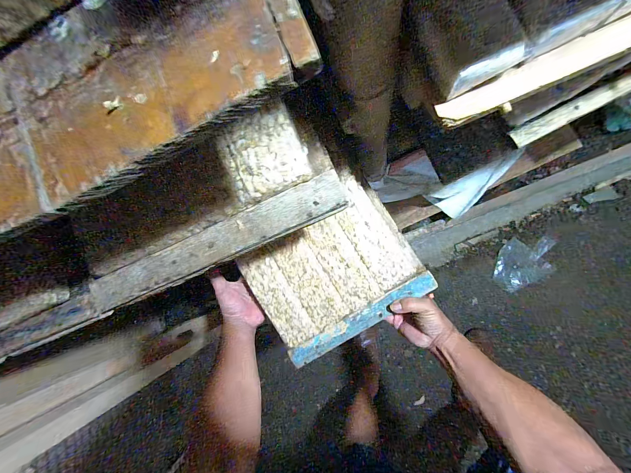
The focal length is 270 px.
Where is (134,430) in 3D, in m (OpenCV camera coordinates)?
(-0.382, 0.409, 0.561)

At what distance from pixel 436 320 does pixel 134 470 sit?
683 millimetres

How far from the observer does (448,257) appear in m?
1.083

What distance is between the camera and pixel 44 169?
128 mm

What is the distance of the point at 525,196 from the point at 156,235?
51.43 inches

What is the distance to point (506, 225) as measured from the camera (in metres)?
1.043

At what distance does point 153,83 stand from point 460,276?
1.167 m

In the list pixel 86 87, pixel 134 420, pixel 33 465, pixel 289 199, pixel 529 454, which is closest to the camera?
pixel 86 87

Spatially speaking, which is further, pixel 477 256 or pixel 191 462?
pixel 477 256

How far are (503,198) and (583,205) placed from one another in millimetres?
272

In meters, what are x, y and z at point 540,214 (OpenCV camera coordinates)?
(0.883, -0.087, 1.042)

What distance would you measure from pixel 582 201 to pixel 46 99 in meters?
1.463

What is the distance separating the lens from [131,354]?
0.621 meters

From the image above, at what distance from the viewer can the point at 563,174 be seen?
1.012 m

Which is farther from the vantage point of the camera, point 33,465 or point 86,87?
point 33,465

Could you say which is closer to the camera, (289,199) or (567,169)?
(289,199)

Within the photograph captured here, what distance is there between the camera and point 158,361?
686 mm

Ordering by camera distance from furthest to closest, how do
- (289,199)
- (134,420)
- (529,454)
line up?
(134,420)
(529,454)
(289,199)

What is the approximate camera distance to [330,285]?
44.8 centimetres

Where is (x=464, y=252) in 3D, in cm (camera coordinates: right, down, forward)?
(60.2, 6.5, 107.0)

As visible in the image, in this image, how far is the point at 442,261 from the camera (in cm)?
109.0

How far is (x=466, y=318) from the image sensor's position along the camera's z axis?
102.9cm

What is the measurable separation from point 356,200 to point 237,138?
9.31 inches
